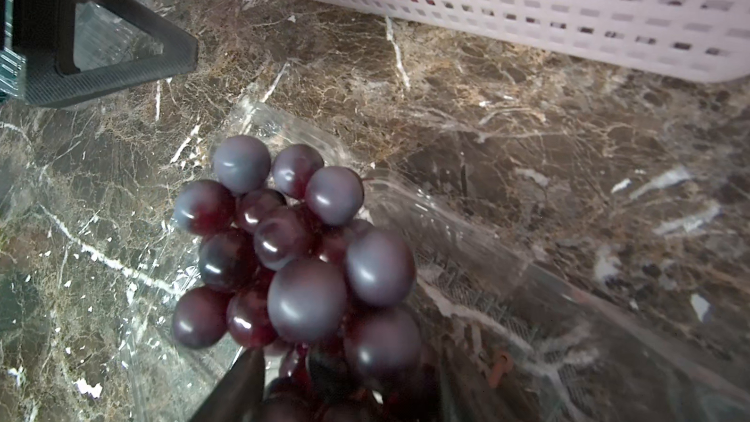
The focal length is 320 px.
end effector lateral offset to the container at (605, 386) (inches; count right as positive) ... +4
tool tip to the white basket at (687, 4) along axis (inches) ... 2
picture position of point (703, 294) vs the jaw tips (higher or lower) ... higher
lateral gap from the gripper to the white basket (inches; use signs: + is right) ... +4
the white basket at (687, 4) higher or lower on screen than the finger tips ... higher
